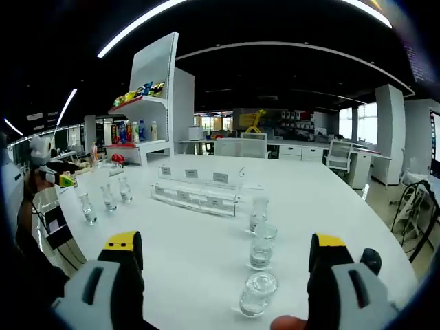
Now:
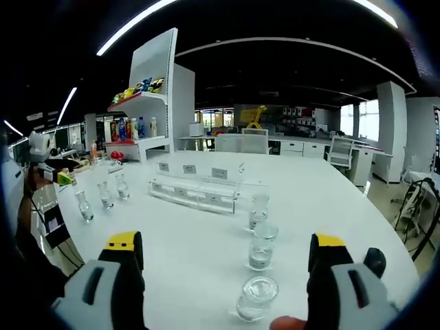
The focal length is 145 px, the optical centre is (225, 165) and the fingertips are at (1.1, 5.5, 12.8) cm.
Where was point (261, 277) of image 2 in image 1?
[263, 273]
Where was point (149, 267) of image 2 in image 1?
[149, 267]
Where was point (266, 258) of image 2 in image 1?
[266, 257]
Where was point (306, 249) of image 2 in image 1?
[306, 249]
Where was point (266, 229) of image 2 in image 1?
[265, 230]
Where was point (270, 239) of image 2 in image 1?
[269, 239]
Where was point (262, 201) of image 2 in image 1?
[262, 204]
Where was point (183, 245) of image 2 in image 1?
[185, 245]
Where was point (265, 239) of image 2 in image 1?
[264, 239]
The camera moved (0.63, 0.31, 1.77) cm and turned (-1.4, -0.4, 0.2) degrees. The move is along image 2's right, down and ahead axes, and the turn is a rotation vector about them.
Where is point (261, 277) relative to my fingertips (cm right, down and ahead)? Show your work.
Match in image 1: (263, 273)
Lens distortion: too large to triangulate
Depth by eye ≈ 11.8 cm
Right of the camera ≈ 3.9 cm
Down from the camera ≈ 12.1 cm
Offset = (right, down, depth) − fingertips = (3.9, 12.1, 11.8) − (1.1, 5.5, 12.8) = (2.8, 6.6, -1.0) cm
Would the fingertips close on that exact spot? no
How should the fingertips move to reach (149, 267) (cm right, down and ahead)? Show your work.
Match in image 1: (149, 267)
Lens distortion: too large to triangulate
Depth by eye ≈ 20.1 cm
Right of the camera ≈ -14.9 cm
Down from the camera ≈ 20.0 cm
Offset = (right, down, depth) − fingertips = (-14.9, 20.0, 20.1) − (1.1, 5.5, 12.8) = (-16.0, 14.5, 7.3) cm
Would the fingertips close on that exact spot? no
